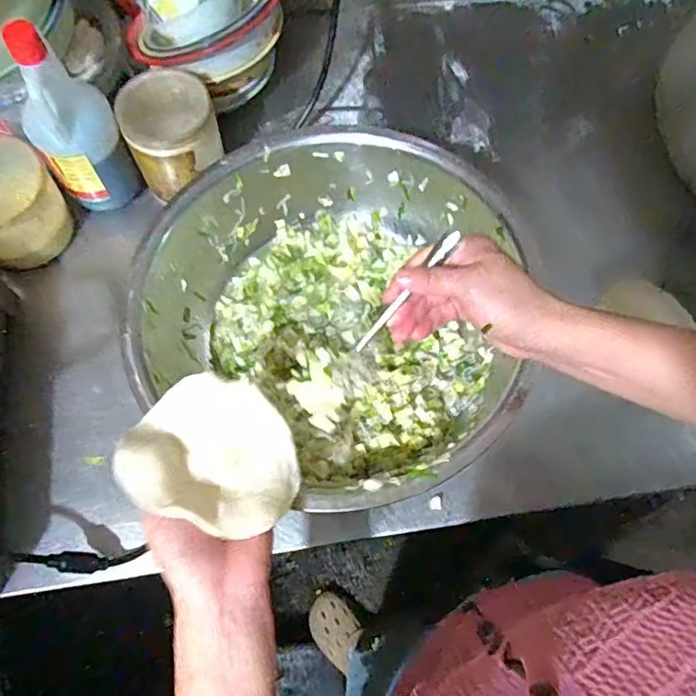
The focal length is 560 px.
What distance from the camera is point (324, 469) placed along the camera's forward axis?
1.636 feet

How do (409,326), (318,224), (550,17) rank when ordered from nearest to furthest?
(409,326), (318,224), (550,17)

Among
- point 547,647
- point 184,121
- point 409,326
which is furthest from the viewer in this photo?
point 184,121

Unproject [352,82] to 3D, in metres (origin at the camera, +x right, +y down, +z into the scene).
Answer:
(0.006, -0.364, 0.774)

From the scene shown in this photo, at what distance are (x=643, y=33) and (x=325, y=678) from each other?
139.3 centimetres

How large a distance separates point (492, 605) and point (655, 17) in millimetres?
868

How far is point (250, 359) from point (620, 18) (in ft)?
2.43

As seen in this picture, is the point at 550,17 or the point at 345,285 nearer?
the point at 345,285

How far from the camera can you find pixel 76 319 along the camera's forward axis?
669 mm

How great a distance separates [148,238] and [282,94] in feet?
1.12

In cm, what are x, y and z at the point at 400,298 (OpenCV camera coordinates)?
(3.8, -3.5, 40.4)

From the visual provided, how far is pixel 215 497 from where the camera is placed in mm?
387

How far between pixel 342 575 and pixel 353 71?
1072 millimetres

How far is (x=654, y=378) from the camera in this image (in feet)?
1.19

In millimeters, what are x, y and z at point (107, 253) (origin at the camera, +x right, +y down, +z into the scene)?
(-294, -115, 689)

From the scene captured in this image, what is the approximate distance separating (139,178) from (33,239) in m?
0.14

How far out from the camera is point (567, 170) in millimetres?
703

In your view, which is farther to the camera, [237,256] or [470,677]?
[237,256]

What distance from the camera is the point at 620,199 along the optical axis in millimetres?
703

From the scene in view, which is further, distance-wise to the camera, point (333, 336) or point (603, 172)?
point (603, 172)

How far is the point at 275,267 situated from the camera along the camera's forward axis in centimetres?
64.5

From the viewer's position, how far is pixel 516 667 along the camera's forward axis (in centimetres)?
26.4

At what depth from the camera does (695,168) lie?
0.70m
